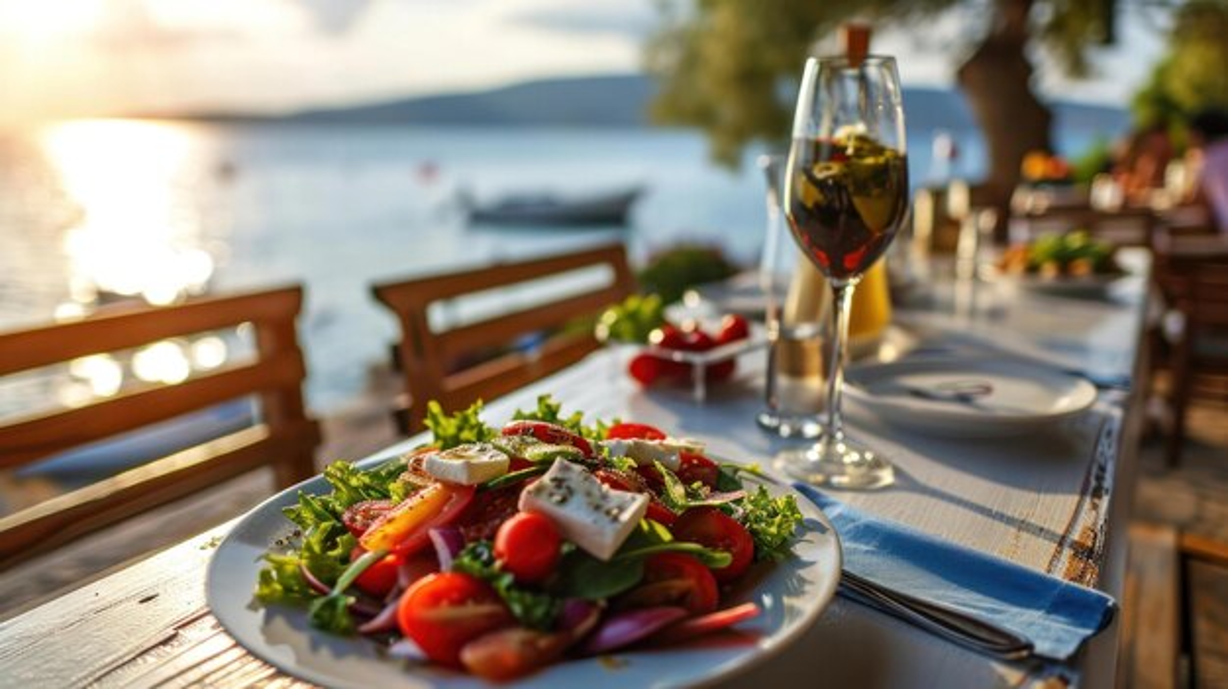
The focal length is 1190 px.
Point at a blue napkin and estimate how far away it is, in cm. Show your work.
Pixel: (968, 582)
Edge pixels: (795, 487), (1101, 629)
Span in the image = sqrt((1101 - 795)^2 + (629 - 487)^2) = 337 px
Physical span ≈ 15.3 cm
Depth = focal length * physical span / span in the image = 1190 * 15.3 / 337 = 54.0 cm
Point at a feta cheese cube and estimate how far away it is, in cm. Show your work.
Pixel: (585, 507)
Edge pixels: (530, 485), (634, 529)
Span in the image = sqrt((634 - 530)^2 + (529 - 485)^2) = 113 px
Physical span ≈ 4.4 cm
Depth = focal length * physical span / span in the image = 1190 * 4.4 / 113 = 46.3 cm
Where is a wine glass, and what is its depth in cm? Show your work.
Pixel: (844, 224)
Edge pixels: (836, 483), (852, 59)
Span in the image = sqrt((852 - 836)^2 + (483 - 59)^2) = 424 px
Physical span ≈ 24.0 cm
Depth = focal length * physical span / span in the image = 1190 * 24.0 / 424 = 67.4 cm
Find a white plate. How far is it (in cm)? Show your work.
Pixel: (968, 395)
Edge pixels: (846, 391), (1095, 399)
Span in the image = sqrt((1095 - 846)^2 + (399 - 391)^2) = 249 px
Physical span ≈ 17.4 cm
Depth = focal length * physical span / span in the image = 1190 * 17.4 / 249 = 83.2 cm
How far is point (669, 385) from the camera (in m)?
0.924
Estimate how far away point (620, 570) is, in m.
0.461
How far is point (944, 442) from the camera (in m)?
0.775
